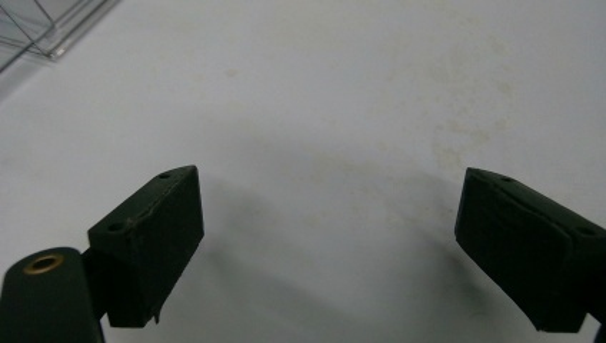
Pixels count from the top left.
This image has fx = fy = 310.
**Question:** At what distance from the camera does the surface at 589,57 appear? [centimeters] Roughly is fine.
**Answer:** 16cm

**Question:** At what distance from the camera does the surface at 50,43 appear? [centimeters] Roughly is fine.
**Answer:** 15cm

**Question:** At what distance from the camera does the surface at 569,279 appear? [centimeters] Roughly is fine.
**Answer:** 6cm

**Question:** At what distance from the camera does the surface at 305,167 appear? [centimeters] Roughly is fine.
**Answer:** 12cm

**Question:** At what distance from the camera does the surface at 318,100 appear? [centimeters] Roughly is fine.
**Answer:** 14cm

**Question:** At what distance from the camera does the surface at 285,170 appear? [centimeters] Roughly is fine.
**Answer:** 12cm

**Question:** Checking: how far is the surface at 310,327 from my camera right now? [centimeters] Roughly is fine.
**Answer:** 10cm

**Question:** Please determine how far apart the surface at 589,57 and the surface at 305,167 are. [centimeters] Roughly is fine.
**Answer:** 16cm

